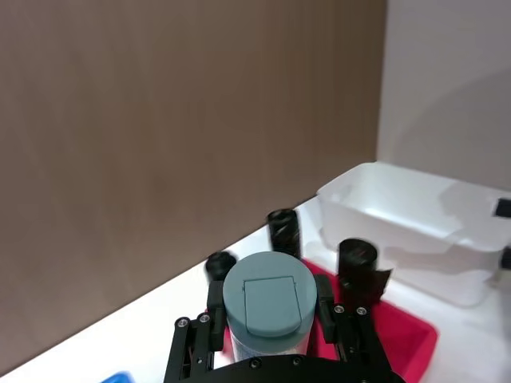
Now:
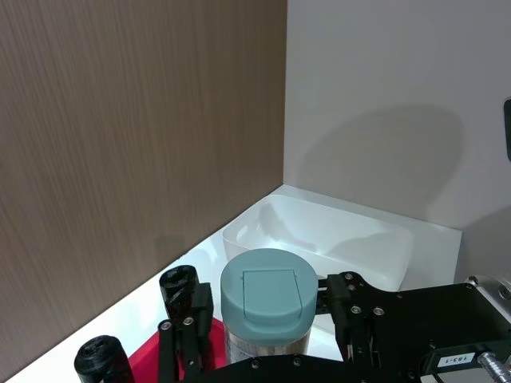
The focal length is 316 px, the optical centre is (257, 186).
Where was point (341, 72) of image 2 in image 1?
[443, 38]
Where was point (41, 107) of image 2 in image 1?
[176, 75]
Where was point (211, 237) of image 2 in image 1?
[303, 203]
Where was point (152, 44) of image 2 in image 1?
[260, 20]
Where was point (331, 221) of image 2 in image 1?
[427, 188]
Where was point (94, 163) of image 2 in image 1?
[211, 124]
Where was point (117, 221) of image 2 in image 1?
[226, 177]
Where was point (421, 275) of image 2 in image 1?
out of view
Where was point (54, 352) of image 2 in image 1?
[177, 280]
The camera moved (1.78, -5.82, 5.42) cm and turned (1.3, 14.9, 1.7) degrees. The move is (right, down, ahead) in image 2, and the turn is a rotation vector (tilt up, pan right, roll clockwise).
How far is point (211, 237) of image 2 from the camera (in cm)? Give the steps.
Match in image 1: (303, 203)
Lens distortion: small
With the camera's turn undone = (303, 203) rotated by (-1.3, -14.9, -1.7) degrees = (221, 210)
Parallax in y = 210 - 237 = -27 px
Pixels from centre = 210 - 186 = 24 px
Depth = (focal length * move down - pixels from centre * move ahead) / parallax = (316 * (-5.82) - 24 * 5.42) / (-27) = (-1839.12 - 130.08) / (-27) = -1969.2 / (-27) = 72.9 cm
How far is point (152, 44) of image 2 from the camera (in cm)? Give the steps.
Match in image 1: (260, 20)
Lens distortion: small
With the camera's turn undone = (260, 20) rotated by (-1.3, -14.9, -1.7) degrees = (172, 25)
Parallax in x = 172 - 152 = 20 px
Pixels from centre = 172 - 257 = -85 px
Depth = (focal length * move right - pixels from centre * move ahead) / parallax = (316 * 1.78 - (-85) * 5.42) / 20 = (562.48 - (-460.7)) / 20 = 1023.18 / 20 = 51.2 cm
